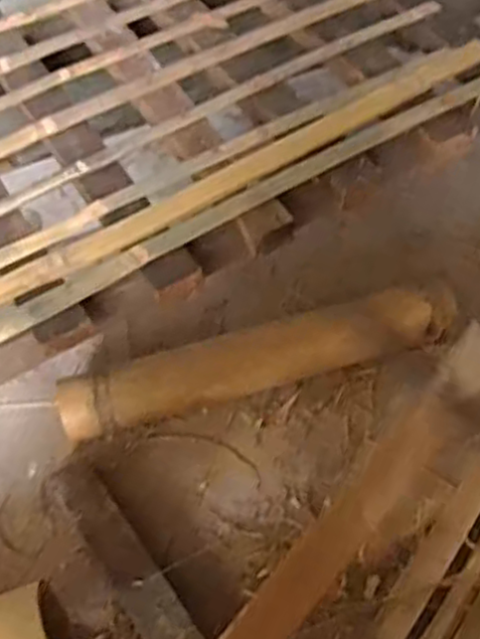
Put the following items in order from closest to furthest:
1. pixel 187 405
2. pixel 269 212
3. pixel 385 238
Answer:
pixel 269 212 < pixel 187 405 < pixel 385 238

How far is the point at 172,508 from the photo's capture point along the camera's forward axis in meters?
0.939

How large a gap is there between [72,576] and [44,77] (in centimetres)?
69.5

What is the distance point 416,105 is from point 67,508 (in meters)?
0.699

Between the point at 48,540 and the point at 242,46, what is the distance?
2.428 feet

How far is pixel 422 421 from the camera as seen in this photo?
0.989 m

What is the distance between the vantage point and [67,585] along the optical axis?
3.017 ft

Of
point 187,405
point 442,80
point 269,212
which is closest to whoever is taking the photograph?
point 269,212

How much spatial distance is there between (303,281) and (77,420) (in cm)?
44.2

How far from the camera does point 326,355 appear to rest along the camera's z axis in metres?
1.068

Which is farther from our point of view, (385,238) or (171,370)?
(385,238)

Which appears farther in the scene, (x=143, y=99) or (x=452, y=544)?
(x=143, y=99)

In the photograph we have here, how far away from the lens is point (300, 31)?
1038mm

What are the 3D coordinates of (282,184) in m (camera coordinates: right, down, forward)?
(0.052, -0.161, 0.848)

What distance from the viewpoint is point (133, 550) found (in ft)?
3.003

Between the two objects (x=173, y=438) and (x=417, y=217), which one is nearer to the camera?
(x=173, y=438)

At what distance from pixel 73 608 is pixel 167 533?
156 millimetres

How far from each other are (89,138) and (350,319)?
0.453m

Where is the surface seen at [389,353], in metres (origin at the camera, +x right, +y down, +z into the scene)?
(0.225, 0.052, 1.048)

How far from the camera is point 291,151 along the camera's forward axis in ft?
2.865

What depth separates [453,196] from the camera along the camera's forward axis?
126.0 centimetres

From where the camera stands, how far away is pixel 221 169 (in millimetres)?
873

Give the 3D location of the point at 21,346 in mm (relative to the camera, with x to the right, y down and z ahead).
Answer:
(-251, 32, 815)
